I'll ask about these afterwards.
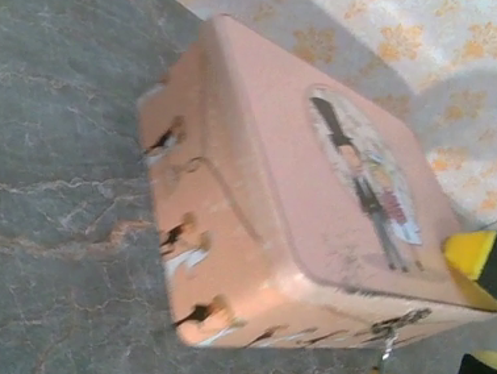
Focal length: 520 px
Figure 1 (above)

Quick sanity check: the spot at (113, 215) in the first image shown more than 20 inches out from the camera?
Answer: no
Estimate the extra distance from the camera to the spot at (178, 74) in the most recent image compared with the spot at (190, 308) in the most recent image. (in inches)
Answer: about 1.9 inches
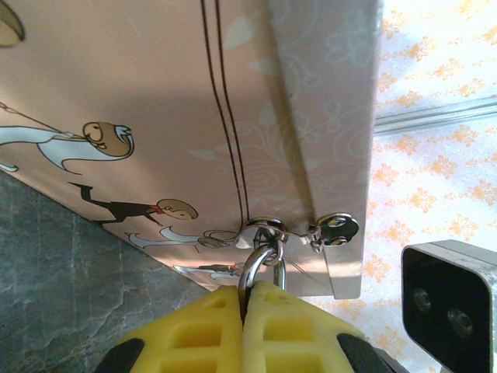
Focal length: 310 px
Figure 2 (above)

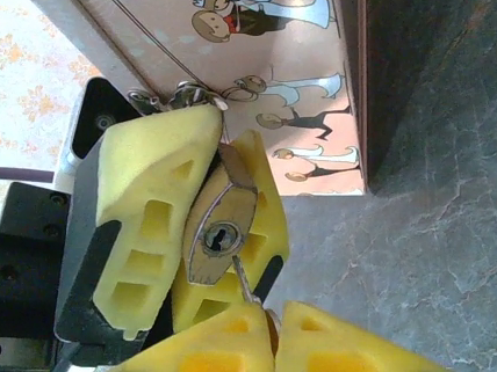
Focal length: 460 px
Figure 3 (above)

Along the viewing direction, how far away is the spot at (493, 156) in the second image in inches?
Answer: about 26.4 inches
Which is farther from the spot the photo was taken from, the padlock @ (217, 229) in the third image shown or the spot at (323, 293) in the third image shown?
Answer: the spot at (323, 293) in the third image shown
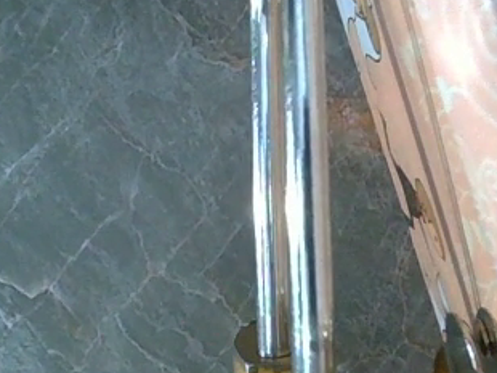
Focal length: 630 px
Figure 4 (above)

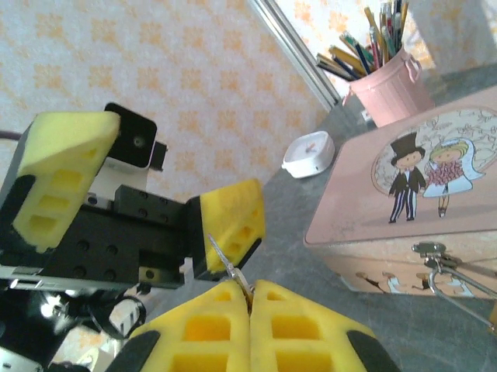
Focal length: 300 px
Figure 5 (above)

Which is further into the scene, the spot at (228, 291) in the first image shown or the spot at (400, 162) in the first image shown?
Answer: the spot at (400, 162) in the first image shown
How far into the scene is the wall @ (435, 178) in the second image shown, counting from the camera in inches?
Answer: about 27.1 inches
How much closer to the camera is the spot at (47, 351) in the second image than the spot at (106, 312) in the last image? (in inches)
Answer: 5.0 inches
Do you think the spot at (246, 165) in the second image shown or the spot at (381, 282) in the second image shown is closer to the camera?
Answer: the spot at (246, 165) in the second image shown
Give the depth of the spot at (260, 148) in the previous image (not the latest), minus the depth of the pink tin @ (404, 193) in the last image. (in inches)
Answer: -7.4 inches
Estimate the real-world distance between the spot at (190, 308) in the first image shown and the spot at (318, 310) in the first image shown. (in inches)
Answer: about 2.6 inches
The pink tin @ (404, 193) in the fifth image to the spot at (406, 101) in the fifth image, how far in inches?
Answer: about 9.7 inches
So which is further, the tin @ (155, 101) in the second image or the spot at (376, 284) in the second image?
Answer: the spot at (376, 284) in the second image
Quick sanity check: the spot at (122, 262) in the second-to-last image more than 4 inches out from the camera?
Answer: yes
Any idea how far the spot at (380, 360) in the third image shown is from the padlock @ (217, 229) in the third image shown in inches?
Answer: about 2.1 inches
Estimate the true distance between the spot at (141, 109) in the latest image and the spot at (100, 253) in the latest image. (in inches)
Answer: about 21.7 inches
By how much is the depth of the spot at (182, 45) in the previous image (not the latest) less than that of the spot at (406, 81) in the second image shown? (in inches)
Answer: 20.2 inches
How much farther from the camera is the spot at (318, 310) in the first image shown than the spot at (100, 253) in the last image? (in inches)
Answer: 3.7 inches
